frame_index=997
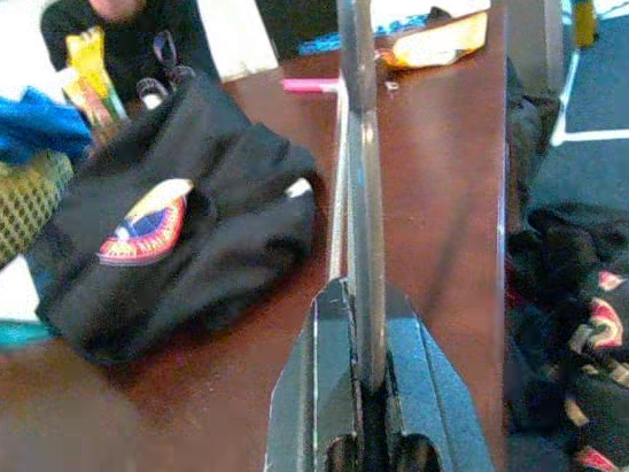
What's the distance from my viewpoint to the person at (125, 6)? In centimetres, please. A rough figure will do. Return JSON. {"value_cm": 104}
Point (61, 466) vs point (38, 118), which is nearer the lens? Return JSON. {"value": "point (61, 466)"}
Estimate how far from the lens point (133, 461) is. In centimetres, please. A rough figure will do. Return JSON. {"value_cm": 22}
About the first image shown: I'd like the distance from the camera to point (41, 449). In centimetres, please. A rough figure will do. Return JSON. {"value_cm": 25}
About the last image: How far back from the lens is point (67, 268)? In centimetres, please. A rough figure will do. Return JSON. {"value_cm": 27}
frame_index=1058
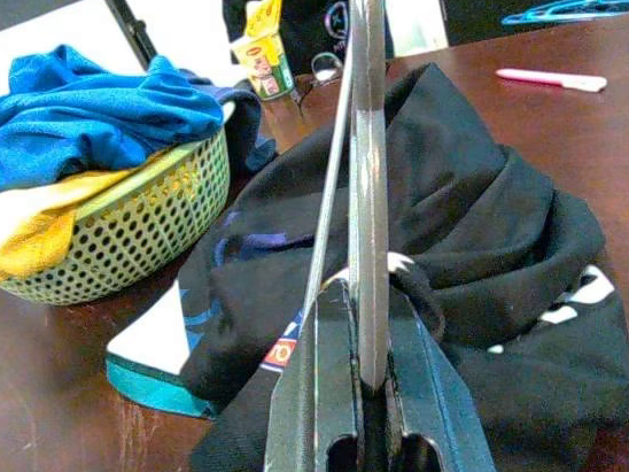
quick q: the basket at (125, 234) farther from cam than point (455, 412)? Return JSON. {"value": true}
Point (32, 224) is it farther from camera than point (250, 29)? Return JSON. {"value": false}
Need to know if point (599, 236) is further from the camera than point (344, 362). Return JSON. {"value": true}
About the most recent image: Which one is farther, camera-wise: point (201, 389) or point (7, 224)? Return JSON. {"value": "point (7, 224)"}
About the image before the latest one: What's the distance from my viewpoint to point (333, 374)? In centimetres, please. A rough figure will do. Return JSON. {"value_cm": 7}
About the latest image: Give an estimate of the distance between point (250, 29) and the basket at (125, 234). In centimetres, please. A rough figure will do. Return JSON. {"value_cm": 51}
